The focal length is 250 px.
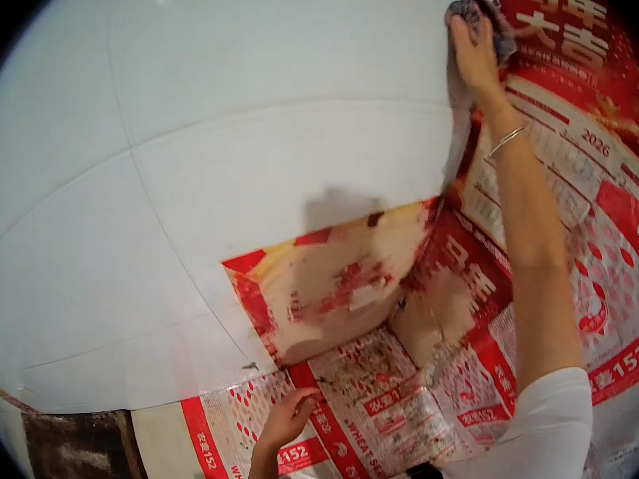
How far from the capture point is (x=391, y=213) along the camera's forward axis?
407 mm

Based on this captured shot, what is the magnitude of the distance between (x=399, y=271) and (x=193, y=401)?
0.774m

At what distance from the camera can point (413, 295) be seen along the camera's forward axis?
2.096ft

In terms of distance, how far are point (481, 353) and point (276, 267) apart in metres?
0.453

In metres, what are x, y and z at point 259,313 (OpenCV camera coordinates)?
(-0.112, 0.137, 0.439)

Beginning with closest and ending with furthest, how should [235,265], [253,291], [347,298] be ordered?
1. [235,265]
2. [253,291]
3. [347,298]

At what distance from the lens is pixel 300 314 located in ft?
1.658

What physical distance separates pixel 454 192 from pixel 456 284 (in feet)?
0.649

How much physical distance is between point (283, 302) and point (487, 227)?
0.398 meters

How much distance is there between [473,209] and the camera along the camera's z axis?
0.380 metres

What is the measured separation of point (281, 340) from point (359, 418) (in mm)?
366

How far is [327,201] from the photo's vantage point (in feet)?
1.078

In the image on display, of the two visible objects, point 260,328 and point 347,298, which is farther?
point 347,298

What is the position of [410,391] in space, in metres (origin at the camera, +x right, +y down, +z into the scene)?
(0.296, 0.493, 0.650)

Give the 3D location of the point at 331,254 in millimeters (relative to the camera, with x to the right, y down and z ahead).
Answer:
(19, 24, 410)

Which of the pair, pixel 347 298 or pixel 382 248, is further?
pixel 347 298

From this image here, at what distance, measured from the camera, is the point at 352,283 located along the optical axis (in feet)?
1.667

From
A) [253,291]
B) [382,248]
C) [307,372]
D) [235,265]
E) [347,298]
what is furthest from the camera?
[307,372]

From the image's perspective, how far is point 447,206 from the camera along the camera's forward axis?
43.5cm

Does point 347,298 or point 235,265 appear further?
point 347,298

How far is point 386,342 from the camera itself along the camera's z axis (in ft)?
2.560

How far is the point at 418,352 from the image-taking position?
676mm

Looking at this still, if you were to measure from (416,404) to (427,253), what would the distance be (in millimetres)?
505
